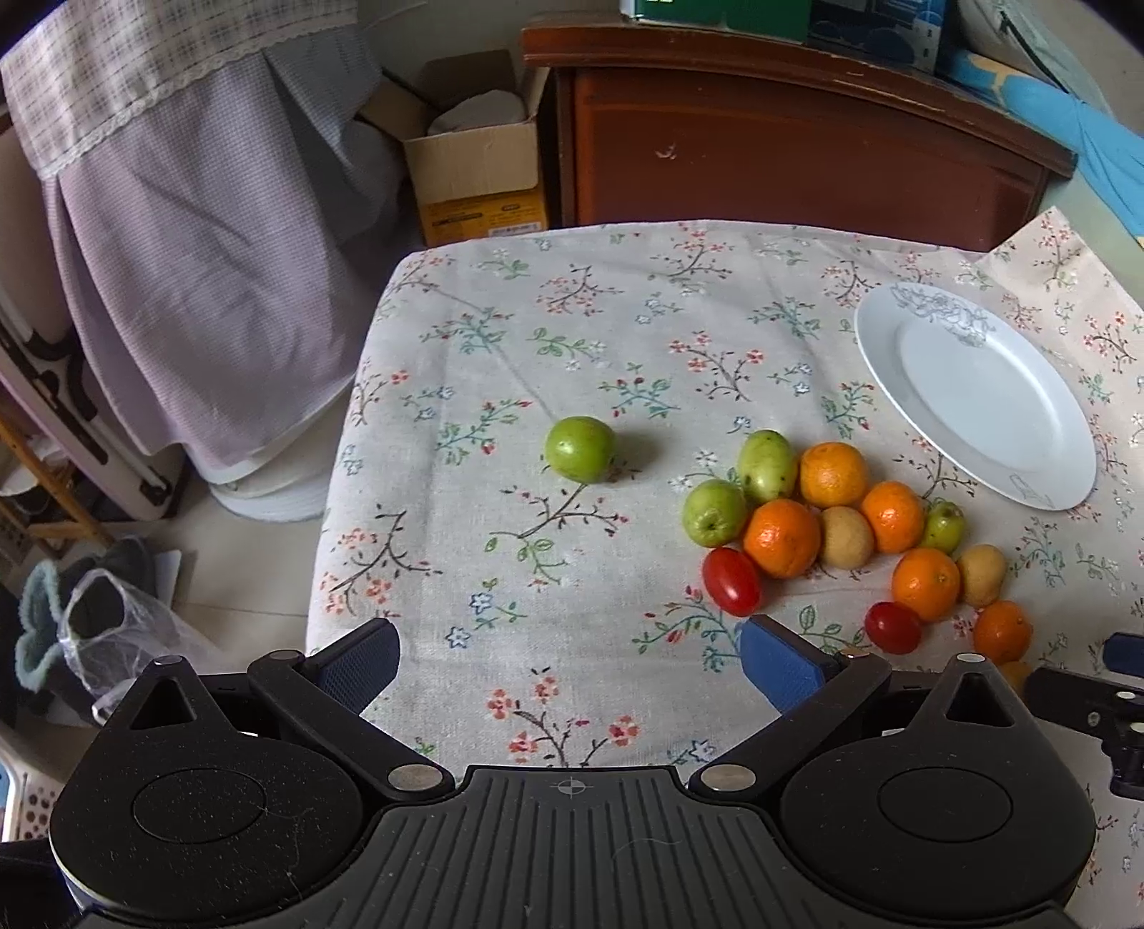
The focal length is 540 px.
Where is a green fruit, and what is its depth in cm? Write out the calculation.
Location: (581, 443)
Edge pixels: (547, 437), (611, 459)
Size in pixels = √((611 - 547)² + (459 - 437)²) = 68 px
Physical size ≈ 2.9 cm
Distance = focal length · physical size / size in pixels = 540 · 2.9 / 68 = 23.0 cm
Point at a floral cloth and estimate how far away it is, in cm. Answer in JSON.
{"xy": [550, 607], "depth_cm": 20.6}
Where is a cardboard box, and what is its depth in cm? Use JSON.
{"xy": [478, 185], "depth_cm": 43.7}
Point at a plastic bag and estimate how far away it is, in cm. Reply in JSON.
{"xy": [149, 624], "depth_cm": 37.6}
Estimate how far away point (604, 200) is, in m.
0.348
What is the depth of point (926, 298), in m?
0.315
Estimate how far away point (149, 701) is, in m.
0.065
